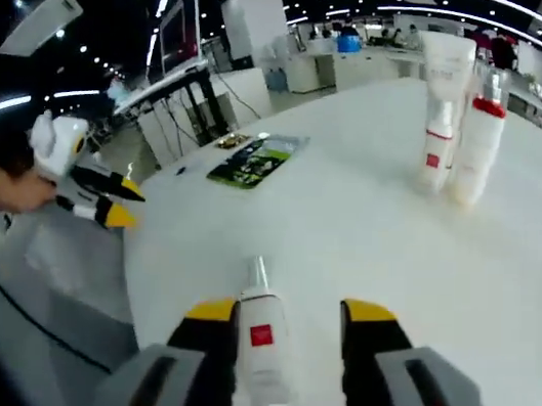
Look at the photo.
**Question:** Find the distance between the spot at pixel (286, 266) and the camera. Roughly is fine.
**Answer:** Looks like 19 cm.

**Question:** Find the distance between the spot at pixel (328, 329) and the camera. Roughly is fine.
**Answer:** Looks like 13 cm.

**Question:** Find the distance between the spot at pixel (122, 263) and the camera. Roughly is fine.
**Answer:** Looks like 24 cm.

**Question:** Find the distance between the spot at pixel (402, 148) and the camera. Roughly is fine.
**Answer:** Looks like 28 cm.

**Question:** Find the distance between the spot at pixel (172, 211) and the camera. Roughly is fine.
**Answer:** Looks like 29 cm.

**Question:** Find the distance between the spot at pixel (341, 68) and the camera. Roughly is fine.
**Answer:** Looks like 242 cm.

